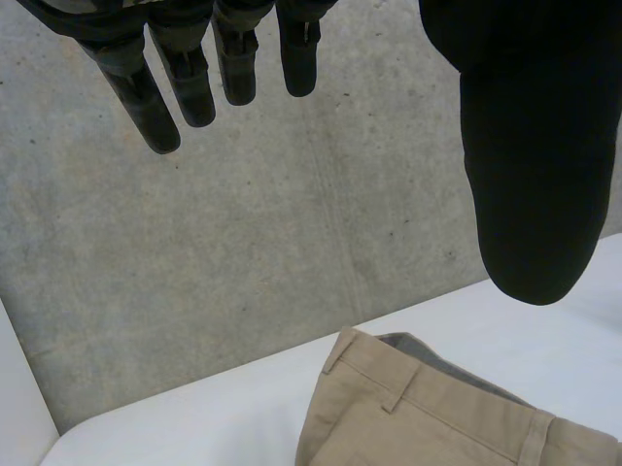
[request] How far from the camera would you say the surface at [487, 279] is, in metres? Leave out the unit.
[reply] 0.79
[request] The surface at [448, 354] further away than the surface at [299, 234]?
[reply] No
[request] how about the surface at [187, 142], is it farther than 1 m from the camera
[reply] No
